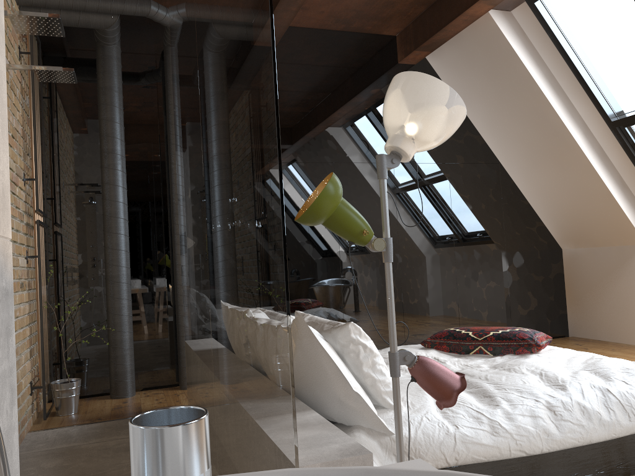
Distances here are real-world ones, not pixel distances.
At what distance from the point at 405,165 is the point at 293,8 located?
199 cm

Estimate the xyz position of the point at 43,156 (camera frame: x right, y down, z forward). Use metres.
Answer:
(-2.14, -0.64, 4.30)

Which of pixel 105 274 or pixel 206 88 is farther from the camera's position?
pixel 105 274

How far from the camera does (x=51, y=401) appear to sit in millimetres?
4160

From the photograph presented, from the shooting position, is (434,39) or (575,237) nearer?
(434,39)

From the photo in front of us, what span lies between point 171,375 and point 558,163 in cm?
424

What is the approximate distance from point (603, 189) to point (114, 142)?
14.8 feet

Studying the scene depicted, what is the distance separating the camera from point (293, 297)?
5281 mm

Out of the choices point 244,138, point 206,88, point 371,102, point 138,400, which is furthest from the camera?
point 371,102

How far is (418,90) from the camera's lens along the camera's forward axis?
5.32 ft

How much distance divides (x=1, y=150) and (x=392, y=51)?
5.19 meters

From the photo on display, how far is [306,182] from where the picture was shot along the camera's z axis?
540 centimetres

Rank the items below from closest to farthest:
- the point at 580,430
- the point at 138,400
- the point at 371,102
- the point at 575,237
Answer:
the point at 580,430 → the point at 138,400 → the point at 371,102 → the point at 575,237

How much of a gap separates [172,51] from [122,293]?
1.97 meters

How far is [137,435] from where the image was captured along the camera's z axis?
487mm

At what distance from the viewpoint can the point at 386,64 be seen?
5769 mm

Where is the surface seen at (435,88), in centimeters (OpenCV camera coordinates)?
(35, -44, 162)

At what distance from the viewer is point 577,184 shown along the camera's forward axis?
18.0ft

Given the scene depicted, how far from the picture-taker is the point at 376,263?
5.59 m

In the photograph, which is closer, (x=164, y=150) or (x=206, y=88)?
(x=206, y=88)

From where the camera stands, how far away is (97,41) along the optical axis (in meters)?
4.62

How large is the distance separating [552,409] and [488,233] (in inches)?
153

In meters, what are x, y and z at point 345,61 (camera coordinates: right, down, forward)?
(0.28, -1.81, 5.61)
